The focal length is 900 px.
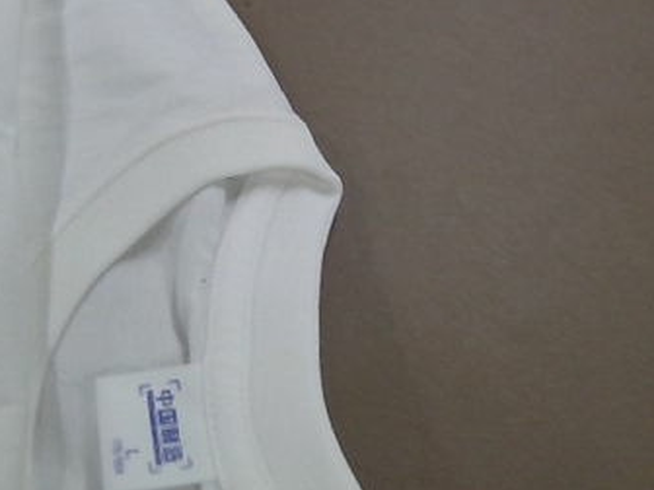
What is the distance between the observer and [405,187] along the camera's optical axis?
26.6 cm

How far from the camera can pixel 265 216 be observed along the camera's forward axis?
235 millimetres

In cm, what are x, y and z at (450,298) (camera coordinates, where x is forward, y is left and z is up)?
(24.9, -3.4, -1.5)

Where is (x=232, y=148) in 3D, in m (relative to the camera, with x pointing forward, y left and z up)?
(0.241, 0.025, 0.026)

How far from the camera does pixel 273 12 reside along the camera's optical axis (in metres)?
0.30

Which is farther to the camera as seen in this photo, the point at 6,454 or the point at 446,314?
the point at 446,314

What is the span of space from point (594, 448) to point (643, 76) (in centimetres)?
12.4

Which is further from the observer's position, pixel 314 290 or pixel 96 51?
pixel 96 51

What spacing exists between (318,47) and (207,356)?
0.12 metres

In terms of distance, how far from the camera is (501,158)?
0.27m

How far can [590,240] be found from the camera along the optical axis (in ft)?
0.85

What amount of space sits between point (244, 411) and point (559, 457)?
0.270 ft

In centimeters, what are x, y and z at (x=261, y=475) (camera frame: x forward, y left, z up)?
(20.0, 1.5, -5.1)

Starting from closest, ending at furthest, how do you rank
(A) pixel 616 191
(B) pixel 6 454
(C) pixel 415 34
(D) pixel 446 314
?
(B) pixel 6 454 < (D) pixel 446 314 < (A) pixel 616 191 < (C) pixel 415 34

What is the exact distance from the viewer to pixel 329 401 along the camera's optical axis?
9.19 inches

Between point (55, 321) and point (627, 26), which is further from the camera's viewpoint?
point (627, 26)

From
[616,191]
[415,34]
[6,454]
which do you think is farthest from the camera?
[415,34]

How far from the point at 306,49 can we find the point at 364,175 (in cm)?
5.1

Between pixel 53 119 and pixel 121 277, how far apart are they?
5.7 cm

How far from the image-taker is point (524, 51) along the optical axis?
29.2cm

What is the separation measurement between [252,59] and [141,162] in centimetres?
4.5

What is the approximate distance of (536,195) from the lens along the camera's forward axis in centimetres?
26.6

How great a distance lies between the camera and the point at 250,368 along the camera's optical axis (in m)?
0.21
